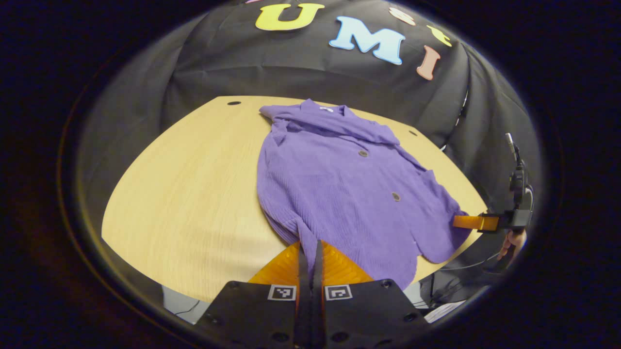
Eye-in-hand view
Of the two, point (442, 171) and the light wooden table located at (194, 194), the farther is point (442, 171).
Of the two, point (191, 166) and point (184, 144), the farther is point (184, 144).
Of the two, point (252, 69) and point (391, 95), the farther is point (391, 95).
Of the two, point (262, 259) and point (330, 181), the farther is point (330, 181).
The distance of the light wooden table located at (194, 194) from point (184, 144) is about 19.2 cm.
